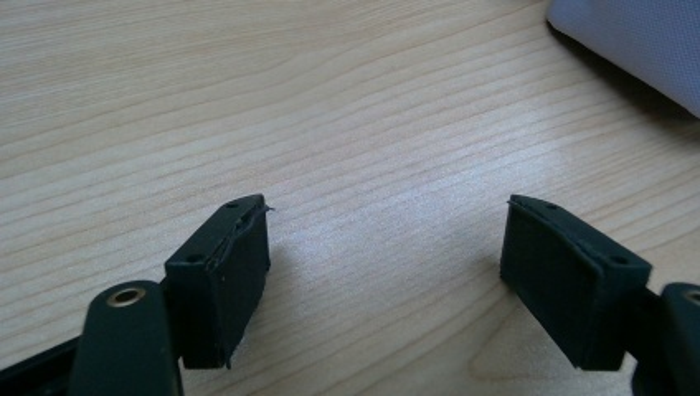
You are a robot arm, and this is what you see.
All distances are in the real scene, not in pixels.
Judging from the image, how far is pixel column 73, row 114 from pixel column 127, row 193?
=> 4.7 centimeters
Judging from the image, how far is pixel column 413, row 94 from pixel column 141, row 235?
=> 10.8 centimeters
Judging from the image, how far is pixel column 141, row 264 from pixel column 611, row 363?
=> 11.8 centimeters
Determine whether pixel column 141, row 235 or pixel column 73, row 114 is closer to the camera.
=> Pixel column 141, row 235
pixel column 127, row 193 further from lens than pixel column 611, row 363
(Y/N)
=> Y
How far from the camera would you say pixel column 413, row 94 is?
=> 14.1 centimeters
